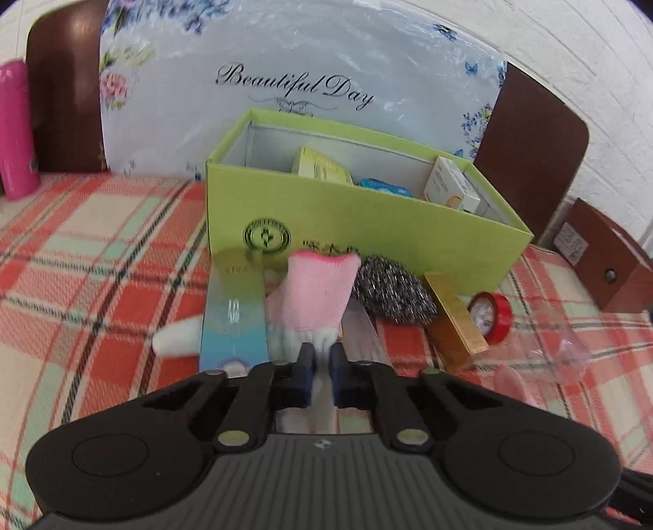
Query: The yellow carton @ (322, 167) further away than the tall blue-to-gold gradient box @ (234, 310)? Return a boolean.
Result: True
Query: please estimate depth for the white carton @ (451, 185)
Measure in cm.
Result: Roughly 28 centimeters.
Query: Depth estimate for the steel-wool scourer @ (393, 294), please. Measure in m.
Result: Roughly 0.22 meters.
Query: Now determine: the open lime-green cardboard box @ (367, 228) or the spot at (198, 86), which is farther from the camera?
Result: The spot at (198, 86).
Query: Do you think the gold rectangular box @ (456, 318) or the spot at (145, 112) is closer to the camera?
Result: The gold rectangular box @ (456, 318).
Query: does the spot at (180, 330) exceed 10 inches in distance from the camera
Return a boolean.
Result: False
